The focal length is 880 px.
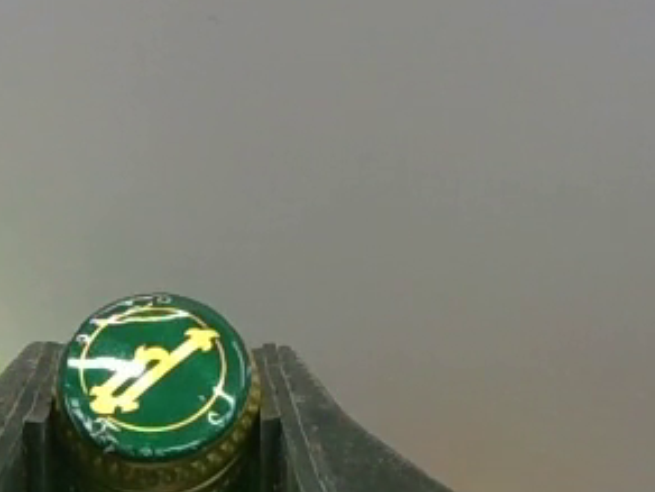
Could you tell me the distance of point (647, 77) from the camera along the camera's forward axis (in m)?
0.55

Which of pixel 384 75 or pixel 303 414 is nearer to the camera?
pixel 303 414

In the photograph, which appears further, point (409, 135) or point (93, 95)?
point (93, 95)

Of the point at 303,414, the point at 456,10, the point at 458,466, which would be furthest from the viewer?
the point at 458,466

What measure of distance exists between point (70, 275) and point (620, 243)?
0.47 metres

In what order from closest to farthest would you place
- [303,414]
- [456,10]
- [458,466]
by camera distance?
1. [303,414]
2. [456,10]
3. [458,466]

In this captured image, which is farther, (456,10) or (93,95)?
(93,95)

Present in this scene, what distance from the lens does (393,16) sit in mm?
582

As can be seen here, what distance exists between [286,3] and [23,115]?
0.871 ft

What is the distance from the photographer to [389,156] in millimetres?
633

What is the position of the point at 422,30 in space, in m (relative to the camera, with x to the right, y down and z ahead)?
(0.060, -0.138, 0.579)

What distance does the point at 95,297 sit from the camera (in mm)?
798

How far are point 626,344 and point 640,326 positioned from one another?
18 millimetres

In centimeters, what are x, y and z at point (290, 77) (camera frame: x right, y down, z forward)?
(-2.7, -11.9, 62.7)

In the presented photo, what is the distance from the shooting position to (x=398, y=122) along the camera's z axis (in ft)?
2.02

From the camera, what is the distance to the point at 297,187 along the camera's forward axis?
670 millimetres

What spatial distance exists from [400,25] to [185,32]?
0.525ft

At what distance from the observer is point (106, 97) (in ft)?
2.25

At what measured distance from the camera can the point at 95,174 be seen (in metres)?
0.73

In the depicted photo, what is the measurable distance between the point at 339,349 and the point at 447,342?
9.0cm

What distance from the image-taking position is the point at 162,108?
2.217 feet

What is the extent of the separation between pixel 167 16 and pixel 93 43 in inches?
2.88

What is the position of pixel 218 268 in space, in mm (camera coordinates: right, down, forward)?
(-92, 19, 732)
